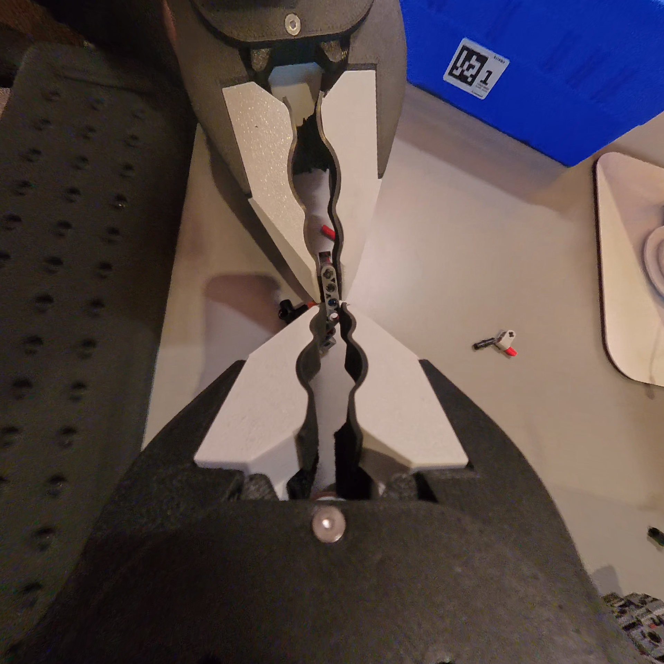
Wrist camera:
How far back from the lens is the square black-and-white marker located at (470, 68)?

Its depth is about 8.8 inches.

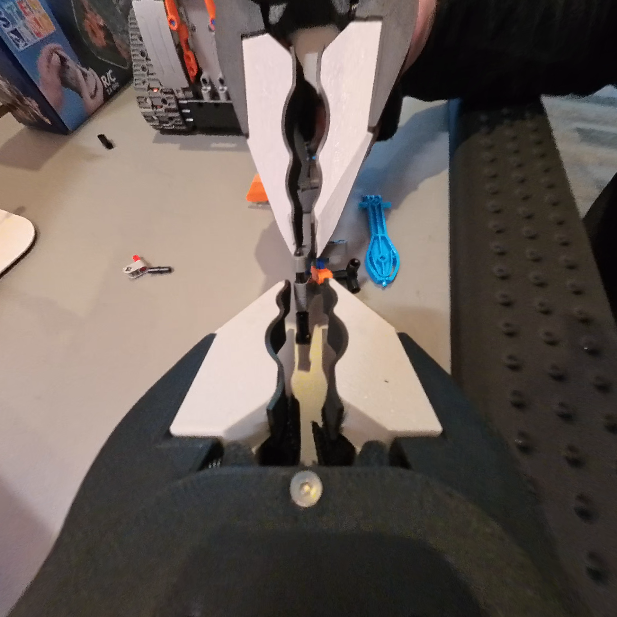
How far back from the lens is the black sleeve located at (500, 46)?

Its depth is about 8.7 inches.

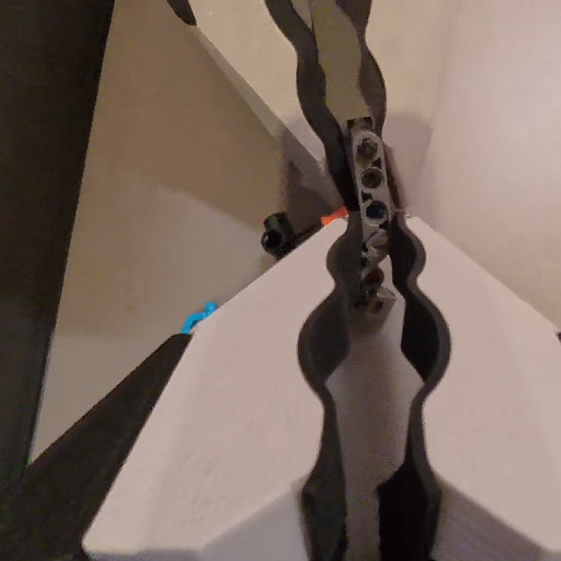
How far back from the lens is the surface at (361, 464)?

Its depth is about 6.9 inches.

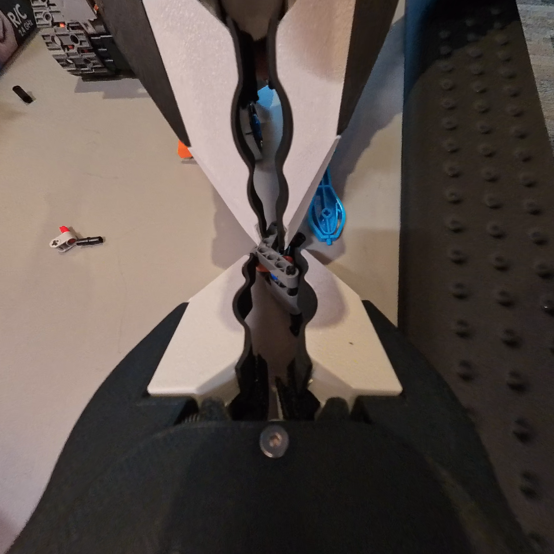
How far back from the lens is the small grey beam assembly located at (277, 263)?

Its depth is about 4.7 inches.

